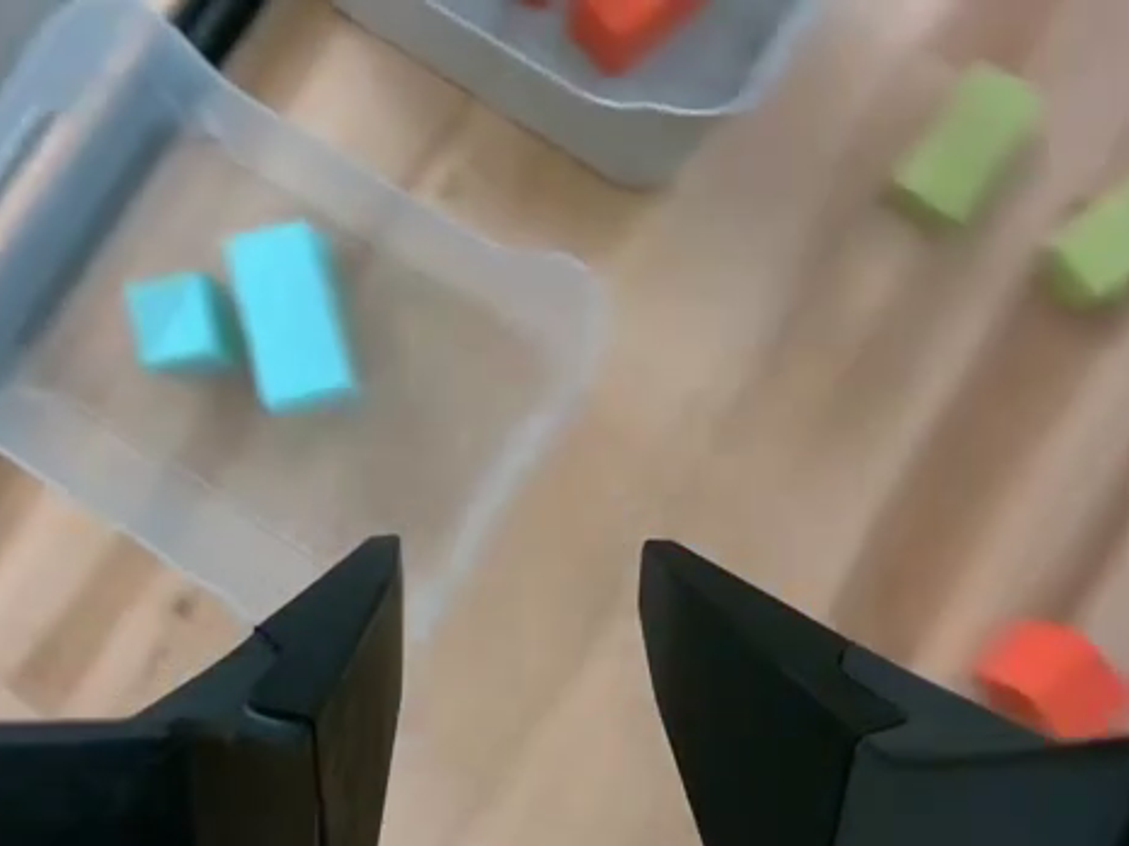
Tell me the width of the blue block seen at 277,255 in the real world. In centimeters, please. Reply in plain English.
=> The real width of the blue block seen at 277,255 is roughly 3.3 centimeters.
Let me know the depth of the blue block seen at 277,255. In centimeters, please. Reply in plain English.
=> Looking through the camera, the blue block seen at 277,255 is about 26.0 centimeters away.
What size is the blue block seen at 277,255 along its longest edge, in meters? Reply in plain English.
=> The estimated length of the blue block seen at 277,255 is 0.062 meters.
